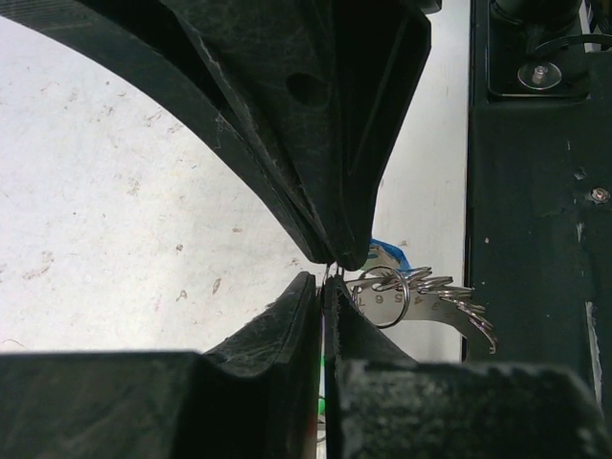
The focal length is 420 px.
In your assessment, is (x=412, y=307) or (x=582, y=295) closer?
(x=412, y=307)

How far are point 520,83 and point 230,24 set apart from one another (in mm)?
298

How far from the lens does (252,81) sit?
0.257ft

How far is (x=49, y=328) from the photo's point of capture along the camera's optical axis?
0.956ft

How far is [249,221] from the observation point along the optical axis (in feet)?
0.98

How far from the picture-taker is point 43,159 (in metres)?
0.38

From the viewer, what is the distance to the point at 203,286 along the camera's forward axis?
27.9 cm

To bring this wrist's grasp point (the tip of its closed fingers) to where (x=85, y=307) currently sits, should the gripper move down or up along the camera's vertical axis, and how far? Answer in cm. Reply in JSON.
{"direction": "down", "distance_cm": 3.5}

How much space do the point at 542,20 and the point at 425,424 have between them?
0.37m

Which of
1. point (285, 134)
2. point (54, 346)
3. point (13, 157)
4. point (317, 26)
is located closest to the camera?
point (317, 26)

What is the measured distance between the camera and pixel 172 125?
365 millimetres

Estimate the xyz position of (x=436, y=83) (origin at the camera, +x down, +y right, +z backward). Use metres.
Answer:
(-0.115, 0.104, -0.321)

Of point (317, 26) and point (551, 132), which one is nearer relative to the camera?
point (317, 26)

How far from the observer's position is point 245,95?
0.08 meters

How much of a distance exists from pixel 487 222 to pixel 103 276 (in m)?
0.27

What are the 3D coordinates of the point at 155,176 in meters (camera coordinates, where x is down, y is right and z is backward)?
(-0.042, -0.119, -0.340)

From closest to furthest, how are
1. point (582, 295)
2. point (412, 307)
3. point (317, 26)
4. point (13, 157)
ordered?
point (317, 26) < point (412, 307) < point (582, 295) < point (13, 157)

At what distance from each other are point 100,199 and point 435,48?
30.1cm

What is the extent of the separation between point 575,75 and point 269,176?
29.3cm

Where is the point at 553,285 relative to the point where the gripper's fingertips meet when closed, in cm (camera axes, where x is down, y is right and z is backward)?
(1.3, 13.6, -7.7)

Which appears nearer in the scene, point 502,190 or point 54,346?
point 502,190

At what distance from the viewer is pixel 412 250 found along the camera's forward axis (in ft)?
0.84

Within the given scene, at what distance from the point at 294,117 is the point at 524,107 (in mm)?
269

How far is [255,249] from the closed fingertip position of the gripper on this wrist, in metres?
0.14

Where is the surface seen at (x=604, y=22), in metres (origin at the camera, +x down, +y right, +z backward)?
(-0.171, 0.246, -0.322)

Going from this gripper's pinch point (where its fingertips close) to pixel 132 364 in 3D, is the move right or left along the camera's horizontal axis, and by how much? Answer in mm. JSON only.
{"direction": "left", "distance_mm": 20}

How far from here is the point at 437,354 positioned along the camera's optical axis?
224mm
